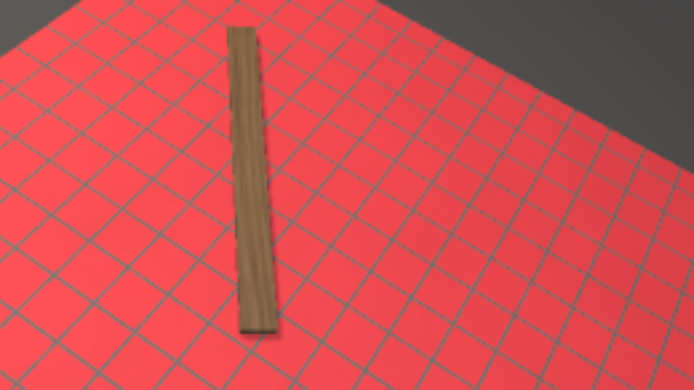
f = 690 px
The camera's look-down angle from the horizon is 52°.
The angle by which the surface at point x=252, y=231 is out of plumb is 89°.
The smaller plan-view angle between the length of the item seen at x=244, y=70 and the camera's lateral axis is 83°.
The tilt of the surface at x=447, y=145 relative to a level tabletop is 0°.
